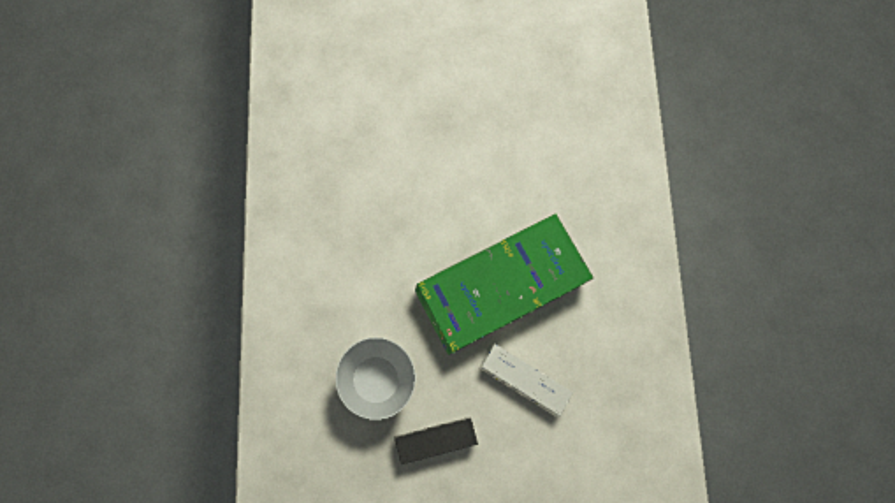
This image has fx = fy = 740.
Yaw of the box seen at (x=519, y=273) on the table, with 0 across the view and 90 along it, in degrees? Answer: 28
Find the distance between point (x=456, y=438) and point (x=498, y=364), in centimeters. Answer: 9
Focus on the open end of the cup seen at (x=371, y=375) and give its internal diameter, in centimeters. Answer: 8
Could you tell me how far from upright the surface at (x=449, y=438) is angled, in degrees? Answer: 90
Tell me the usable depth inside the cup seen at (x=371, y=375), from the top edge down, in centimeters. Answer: 6
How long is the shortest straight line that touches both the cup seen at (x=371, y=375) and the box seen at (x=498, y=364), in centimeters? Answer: 8
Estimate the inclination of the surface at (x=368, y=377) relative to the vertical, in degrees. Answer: 90
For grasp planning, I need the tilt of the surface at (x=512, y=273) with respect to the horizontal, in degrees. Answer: 0
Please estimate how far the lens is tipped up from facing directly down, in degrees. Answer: 13
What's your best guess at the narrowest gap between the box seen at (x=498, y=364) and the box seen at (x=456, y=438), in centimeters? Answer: 5
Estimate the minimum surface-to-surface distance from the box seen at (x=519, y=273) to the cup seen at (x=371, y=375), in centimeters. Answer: 5
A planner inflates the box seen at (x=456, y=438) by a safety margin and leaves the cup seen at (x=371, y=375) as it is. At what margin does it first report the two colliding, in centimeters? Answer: 3
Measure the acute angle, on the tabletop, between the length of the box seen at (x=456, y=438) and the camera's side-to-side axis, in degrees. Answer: 15
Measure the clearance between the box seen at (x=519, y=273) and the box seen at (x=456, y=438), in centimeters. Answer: 7
